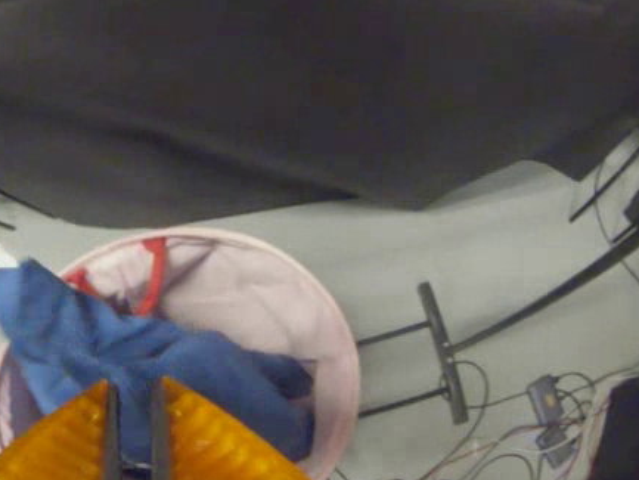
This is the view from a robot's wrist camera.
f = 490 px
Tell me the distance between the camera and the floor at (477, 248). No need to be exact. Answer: The camera is 40 inches from the floor at (477, 248).
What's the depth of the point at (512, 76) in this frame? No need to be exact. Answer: 23 inches from the camera.
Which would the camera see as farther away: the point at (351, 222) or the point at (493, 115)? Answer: The point at (351, 222) is the more distant one.
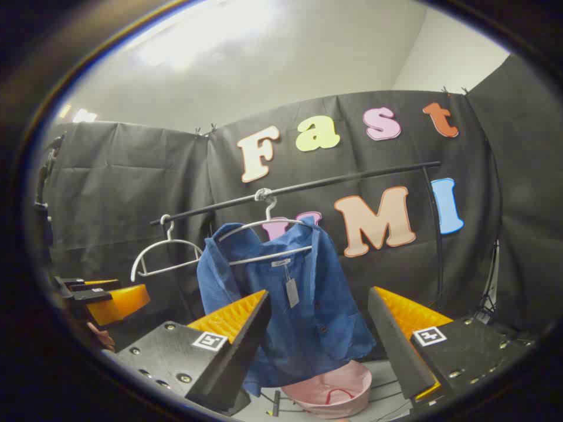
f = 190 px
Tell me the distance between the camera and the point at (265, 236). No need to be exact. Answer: The camera is 39 inches from the point at (265, 236).
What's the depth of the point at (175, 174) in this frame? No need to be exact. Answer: 37 inches from the camera.
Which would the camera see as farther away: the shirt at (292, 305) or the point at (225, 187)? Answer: The point at (225, 187) is the more distant one.
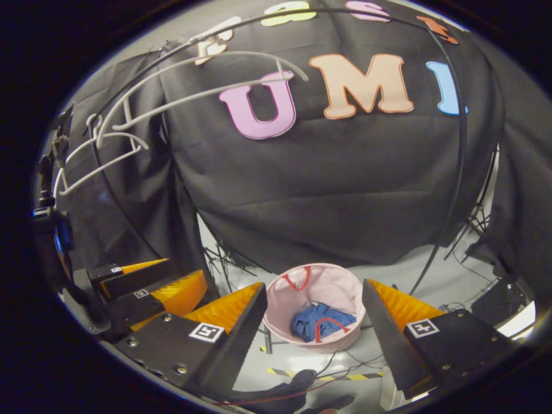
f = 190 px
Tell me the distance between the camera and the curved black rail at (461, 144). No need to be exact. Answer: The camera is 9 inches from the curved black rail at (461, 144).
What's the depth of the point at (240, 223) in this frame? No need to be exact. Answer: 36 inches from the camera.
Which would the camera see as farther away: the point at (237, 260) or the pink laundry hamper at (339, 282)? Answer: The point at (237, 260) is the more distant one.
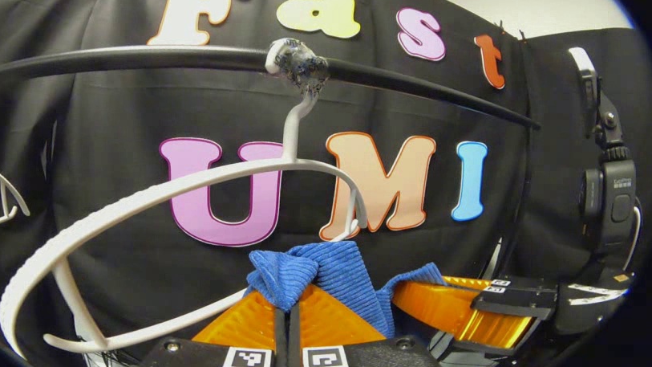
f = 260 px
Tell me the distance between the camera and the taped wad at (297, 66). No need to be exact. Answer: The camera is 5 inches from the taped wad at (297, 66).
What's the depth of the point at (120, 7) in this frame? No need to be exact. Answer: 14 inches from the camera.
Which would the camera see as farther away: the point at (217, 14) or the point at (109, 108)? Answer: The point at (217, 14) is the more distant one.
